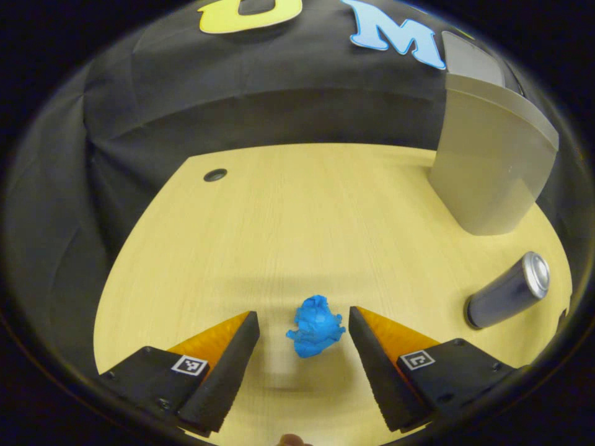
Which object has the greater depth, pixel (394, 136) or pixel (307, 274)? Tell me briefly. Pixel (394, 136).
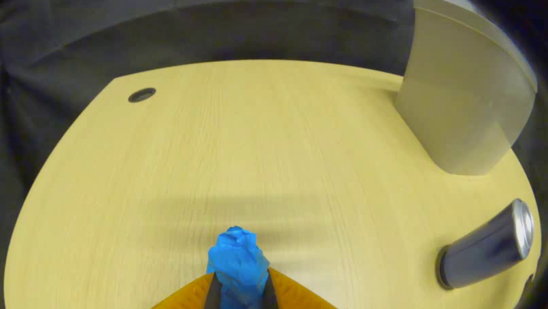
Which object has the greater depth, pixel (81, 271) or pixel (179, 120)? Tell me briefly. Pixel (179, 120).
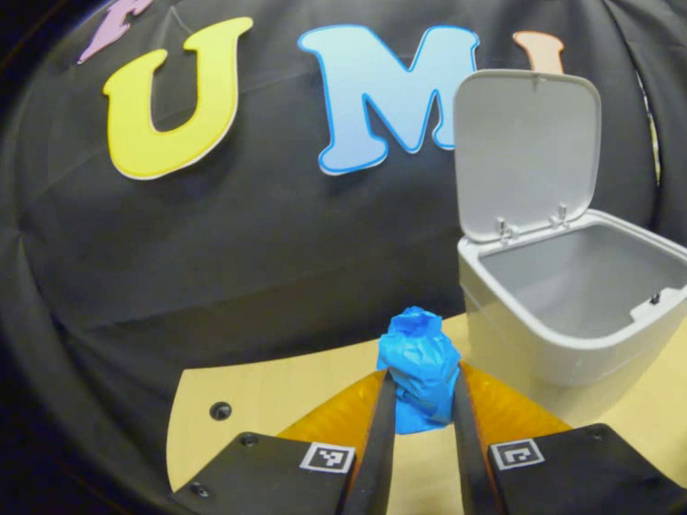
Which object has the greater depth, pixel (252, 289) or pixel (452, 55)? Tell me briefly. Pixel (252, 289).
